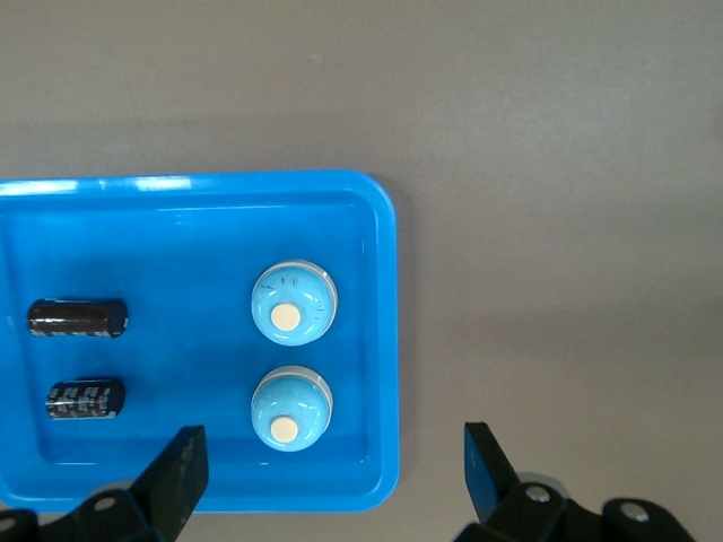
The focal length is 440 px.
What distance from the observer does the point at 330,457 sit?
0.367 metres

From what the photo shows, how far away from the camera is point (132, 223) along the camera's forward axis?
1.093 feet

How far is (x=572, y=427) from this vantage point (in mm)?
359

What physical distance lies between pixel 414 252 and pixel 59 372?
308 millimetres

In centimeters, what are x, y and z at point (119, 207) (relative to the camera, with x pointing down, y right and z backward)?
(-4.9, -18.3, -32.5)

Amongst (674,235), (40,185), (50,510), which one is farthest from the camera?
(50,510)

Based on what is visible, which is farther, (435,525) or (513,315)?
(435,525)

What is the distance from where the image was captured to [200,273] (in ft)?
1.118

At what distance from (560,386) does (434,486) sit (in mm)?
136

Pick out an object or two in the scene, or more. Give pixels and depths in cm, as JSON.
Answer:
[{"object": "capacitor", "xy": [78, 317], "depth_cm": 31.9}]

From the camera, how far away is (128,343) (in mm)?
353

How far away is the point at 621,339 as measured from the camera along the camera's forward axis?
0.343 metres

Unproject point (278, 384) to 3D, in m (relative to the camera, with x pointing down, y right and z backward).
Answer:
(0.086, -0.065, -0.334)

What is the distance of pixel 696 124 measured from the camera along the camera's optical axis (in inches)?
12.28

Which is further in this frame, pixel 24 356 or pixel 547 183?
pixel 24 356

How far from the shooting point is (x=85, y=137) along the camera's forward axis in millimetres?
326

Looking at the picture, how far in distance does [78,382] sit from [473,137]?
36.3 centimetres

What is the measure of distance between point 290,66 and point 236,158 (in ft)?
0.254
